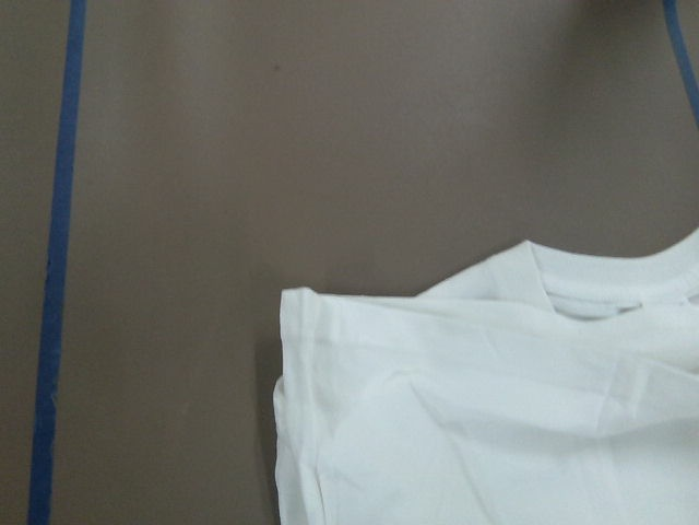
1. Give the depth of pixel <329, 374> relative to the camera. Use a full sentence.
The camera sees pixel <329, 374> at a depth of 26.2 cm.
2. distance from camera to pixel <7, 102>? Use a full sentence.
From the viewpoint of this photo, pixel <7, 102> is 29.3 cm away.
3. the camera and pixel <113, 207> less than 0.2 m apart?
no
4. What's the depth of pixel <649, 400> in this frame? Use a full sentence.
Pixel <649, 400> lies at roughly 27.2 cm from the camera.
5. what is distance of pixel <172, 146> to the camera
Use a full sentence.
Pixel <172, 146> is at a depth of 29.4 cm.
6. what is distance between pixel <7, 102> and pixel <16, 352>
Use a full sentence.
A string stretched from pixel <7, 102> to pixel <16, 352> would measure 14.7 cm.
